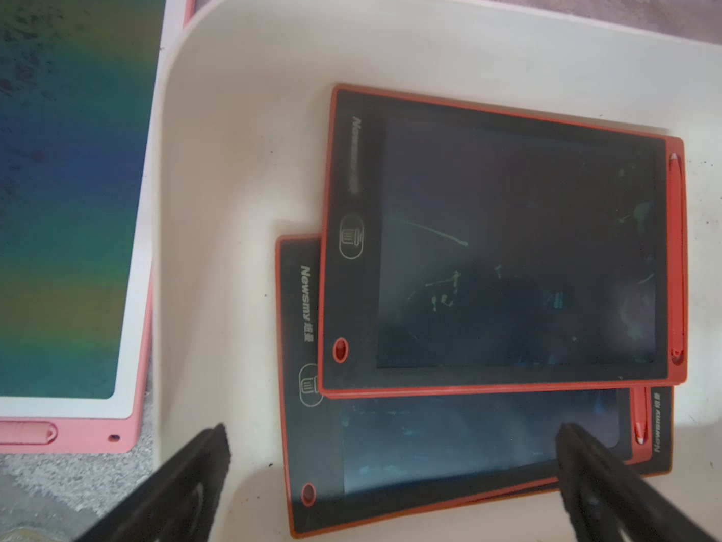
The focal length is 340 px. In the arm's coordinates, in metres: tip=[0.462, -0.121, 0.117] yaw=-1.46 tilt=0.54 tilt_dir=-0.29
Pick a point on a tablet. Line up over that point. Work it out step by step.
Tablet: pixel (503, 245)
Spot straight below the gripper: (355, 359)
Offset right in the image ≈ 0.085 m
Offset up in the image ≈ 0.055 m
Image right, in the arm's axes = (cos(yaw), sin(yaw)) = (cos(-1.46), sin(-1.46)) = (0.111, -0.994)
Image up, in the arm's axes = (-sin(yaw), cos(yaw)) = (0.994, 0.111)
Move = offset right × image right + offset up × image up = 0.085 × (0.111, -0.994) + 0.055 × (0.994, 0.111) = (0.064, -0.078) m
Target = tip + move = (0.462, -0.121) + (0.064, -0.078) = (0.526, -0.199) m
Length of the move = √(0.064² + (-0.078)²) = 0.101 m
Lined up before moving (within 0.02 m)? 0.101 ≥ 0.02, so no
